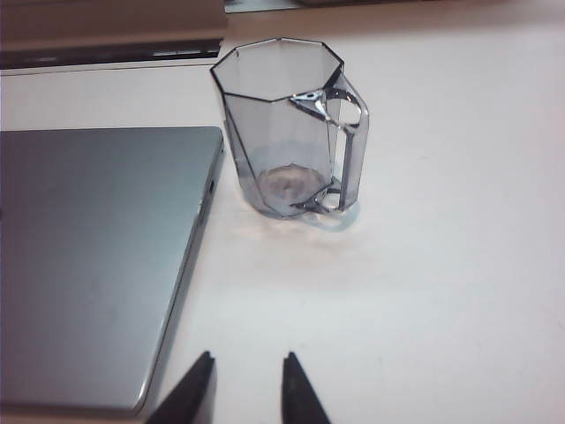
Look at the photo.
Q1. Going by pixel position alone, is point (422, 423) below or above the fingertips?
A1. below

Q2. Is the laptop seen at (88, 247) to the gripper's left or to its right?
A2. left

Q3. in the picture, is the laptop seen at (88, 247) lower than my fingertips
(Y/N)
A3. N

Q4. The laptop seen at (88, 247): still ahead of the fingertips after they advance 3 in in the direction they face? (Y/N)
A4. Y

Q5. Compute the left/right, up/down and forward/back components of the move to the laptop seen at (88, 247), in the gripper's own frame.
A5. left by 4.8 in; down by 2.9 in; forward by 5.7 in

